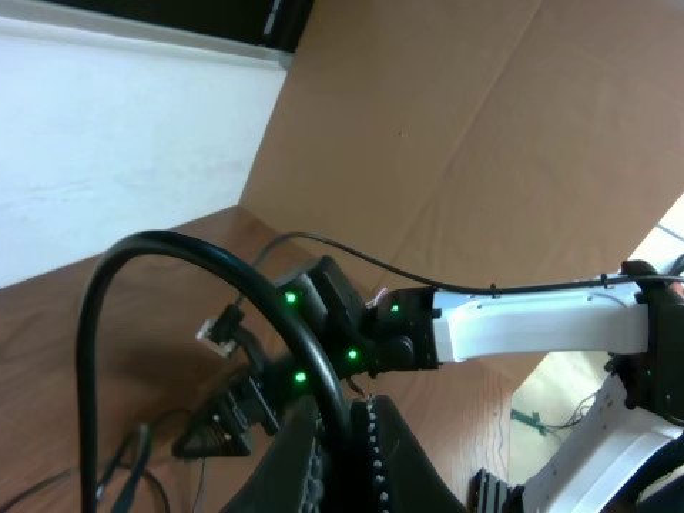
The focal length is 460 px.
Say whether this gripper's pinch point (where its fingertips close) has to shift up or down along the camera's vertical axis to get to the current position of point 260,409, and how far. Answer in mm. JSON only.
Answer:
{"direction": "down", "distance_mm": 111}

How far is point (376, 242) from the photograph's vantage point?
1.086 meters

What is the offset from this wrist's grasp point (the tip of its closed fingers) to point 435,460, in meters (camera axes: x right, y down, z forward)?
(0.153, 0.302, 0.661)

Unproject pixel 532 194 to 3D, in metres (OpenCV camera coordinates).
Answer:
(0.385, -0.125, 0.930)

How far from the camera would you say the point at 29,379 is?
1.832ft

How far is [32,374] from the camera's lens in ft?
1.860

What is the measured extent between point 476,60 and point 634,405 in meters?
0.704

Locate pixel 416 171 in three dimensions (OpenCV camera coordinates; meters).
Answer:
(0.161, -0.183, 0.999)

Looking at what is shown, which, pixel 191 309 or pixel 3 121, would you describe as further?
pixel 191 309

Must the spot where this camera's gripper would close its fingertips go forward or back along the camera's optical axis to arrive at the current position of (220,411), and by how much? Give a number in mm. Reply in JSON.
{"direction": "forward", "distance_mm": 324}

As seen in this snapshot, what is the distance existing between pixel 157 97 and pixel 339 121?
1.381 ft

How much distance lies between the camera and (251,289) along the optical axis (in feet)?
0.313

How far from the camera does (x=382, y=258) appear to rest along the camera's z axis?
1095 mm

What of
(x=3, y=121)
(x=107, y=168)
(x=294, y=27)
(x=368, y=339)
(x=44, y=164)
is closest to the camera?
(x=368, y=339)

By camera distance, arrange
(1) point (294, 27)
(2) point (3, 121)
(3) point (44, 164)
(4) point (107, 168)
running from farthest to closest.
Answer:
(1) point (294, 27)
(4) point (107, 168)
(3) point (44, 164)
(2) point (3, 121)

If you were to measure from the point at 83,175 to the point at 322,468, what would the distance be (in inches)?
28.07

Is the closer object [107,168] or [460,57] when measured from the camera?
[107,168]

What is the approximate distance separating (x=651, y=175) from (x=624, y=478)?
0.627 metres

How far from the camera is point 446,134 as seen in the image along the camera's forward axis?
95.1cm

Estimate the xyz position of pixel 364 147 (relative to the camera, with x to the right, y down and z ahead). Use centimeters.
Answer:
(4.9, -24.1, 102.3)

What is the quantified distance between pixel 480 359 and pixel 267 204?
641 mm

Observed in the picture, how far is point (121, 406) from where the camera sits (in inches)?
23.00

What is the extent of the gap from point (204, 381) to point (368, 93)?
2.166ft

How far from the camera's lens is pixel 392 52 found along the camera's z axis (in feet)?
3.070

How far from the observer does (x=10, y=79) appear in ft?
1.639

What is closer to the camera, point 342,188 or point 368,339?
point 368,339

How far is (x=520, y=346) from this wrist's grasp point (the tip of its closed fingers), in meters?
0.354
